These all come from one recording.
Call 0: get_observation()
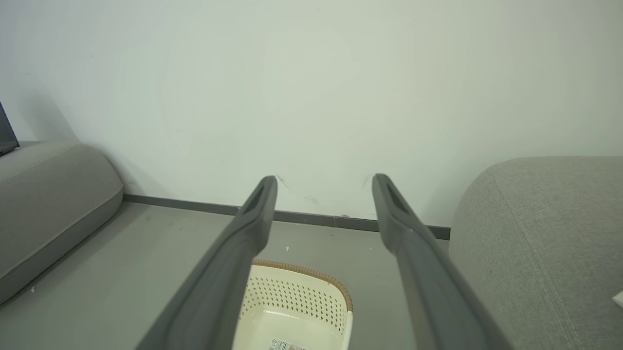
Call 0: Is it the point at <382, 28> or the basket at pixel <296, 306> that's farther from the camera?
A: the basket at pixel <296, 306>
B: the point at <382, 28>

A: the basket at pixel <296, 306>

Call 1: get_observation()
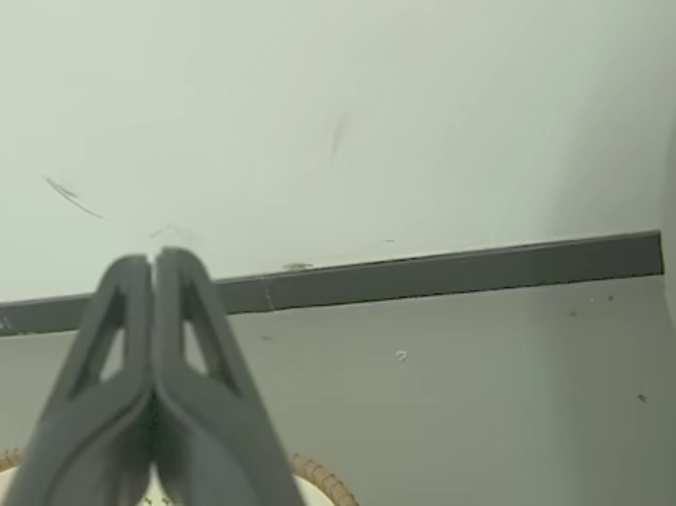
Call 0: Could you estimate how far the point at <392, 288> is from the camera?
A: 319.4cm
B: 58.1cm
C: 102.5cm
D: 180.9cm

B: 58.1cm

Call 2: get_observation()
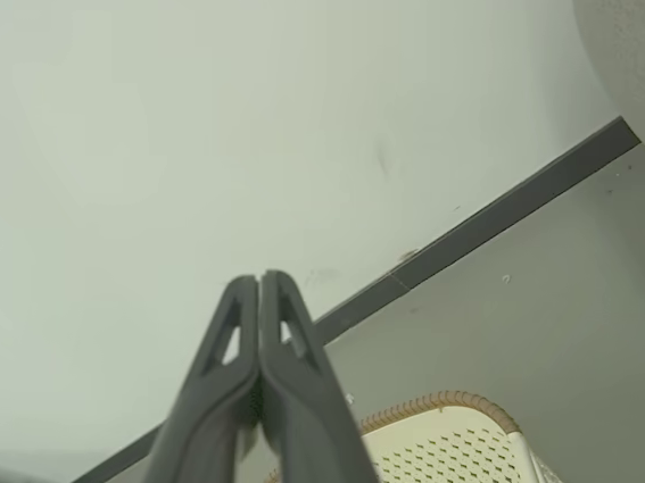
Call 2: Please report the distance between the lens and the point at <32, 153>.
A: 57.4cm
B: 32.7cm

A: 57.4cm

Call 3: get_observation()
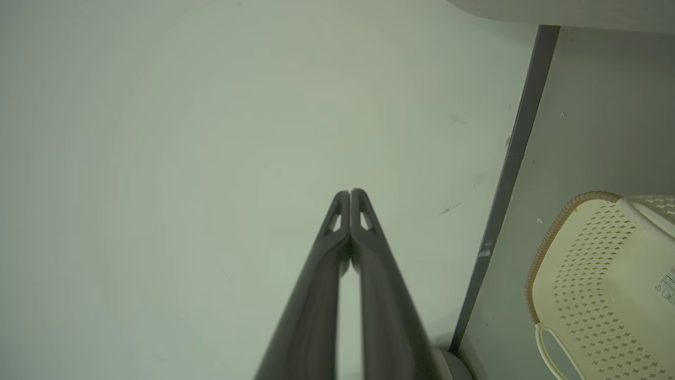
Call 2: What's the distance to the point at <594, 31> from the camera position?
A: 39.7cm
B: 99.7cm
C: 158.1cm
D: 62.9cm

A: 39.7cm

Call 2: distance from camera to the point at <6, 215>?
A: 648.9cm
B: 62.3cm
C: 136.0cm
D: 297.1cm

B: 62.3cm

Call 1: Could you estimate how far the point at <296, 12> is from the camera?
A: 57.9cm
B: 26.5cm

A: 57.9cm

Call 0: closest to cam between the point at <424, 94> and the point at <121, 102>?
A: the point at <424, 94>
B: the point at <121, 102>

A: the point at <424, 94>

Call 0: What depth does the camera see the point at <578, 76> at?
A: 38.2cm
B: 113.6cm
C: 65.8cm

A: 38.2cm

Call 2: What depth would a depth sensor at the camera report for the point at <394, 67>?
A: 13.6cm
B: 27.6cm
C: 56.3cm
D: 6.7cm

C: 56.3cm

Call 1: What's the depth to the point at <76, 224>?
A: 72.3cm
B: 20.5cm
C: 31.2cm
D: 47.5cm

A: 72.3cm

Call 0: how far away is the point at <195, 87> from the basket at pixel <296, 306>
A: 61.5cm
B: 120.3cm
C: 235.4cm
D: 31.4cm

A: 61.5cm

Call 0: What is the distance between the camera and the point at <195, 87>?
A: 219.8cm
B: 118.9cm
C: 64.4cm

C: 64.4cm

